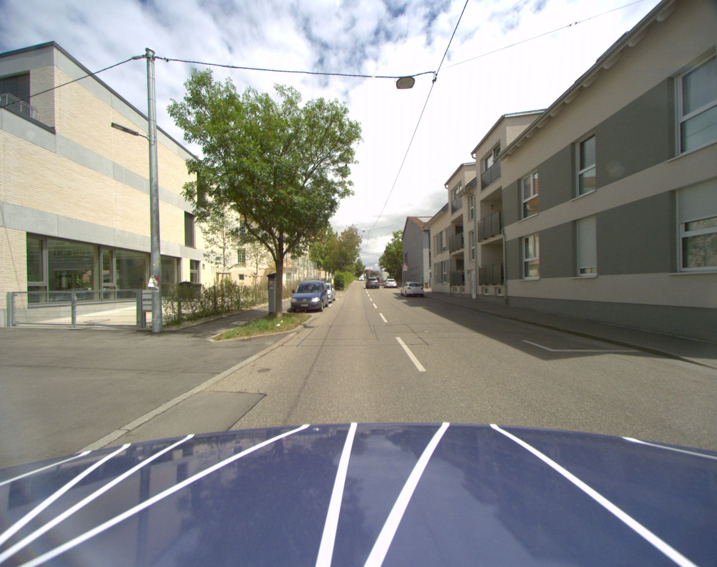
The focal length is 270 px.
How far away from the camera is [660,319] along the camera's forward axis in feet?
24.2

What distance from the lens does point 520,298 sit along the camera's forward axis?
13.6 meters

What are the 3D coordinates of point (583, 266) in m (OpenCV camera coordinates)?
(8.18, -0.62, 10.06)

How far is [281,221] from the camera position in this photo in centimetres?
876

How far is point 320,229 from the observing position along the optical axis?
12.0 m

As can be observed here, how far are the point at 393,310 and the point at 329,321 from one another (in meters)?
4.97

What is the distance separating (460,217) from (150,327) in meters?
20.8

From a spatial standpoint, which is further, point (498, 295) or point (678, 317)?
point (498, 295)

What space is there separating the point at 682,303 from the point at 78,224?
21854 millimetres

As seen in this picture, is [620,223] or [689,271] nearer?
[689,271]

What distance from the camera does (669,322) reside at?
7165 millimetres

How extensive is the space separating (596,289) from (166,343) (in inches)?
539

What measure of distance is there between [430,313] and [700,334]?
8.70m

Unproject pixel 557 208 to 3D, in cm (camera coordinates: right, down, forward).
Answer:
(798, -298, 1107)

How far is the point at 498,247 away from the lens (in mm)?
17906

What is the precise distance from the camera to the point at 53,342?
7762 mm

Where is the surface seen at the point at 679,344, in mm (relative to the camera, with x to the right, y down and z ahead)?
(7832, 1482, 6746)

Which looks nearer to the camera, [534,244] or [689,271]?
[689,271]

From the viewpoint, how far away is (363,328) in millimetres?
10067

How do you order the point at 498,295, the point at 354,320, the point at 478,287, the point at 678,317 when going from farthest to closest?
1. the point at 478,287
2. the point at 498,295
3. the point at 354,320
4. the point at 678,317

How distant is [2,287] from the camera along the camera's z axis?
31.5 feet

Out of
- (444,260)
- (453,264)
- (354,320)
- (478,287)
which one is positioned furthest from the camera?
(444,260)

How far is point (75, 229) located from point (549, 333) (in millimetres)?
19783
